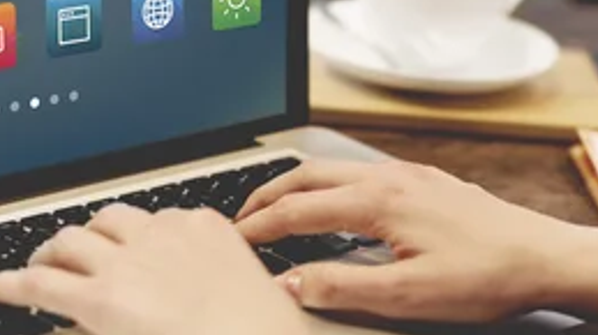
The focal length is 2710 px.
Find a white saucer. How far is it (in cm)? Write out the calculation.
Location: (451, 79)
Edge pixels: (310, 42), (555, 63)
Span in pixels = √((555 − 310)² + (63 − 42)²) = 246 px
Physical span ≈ 12.8 cm
Distance = focal length × physical span / span in pixels = 2710 × 12.8 / 246 = 141.0 cm
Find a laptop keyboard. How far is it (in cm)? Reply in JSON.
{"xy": [24, 236], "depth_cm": 115.8}
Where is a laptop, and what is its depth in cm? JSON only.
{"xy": [10, 24], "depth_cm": 119.9}
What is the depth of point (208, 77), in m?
1.26
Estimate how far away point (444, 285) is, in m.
1.10
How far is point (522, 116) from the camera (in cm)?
136.8
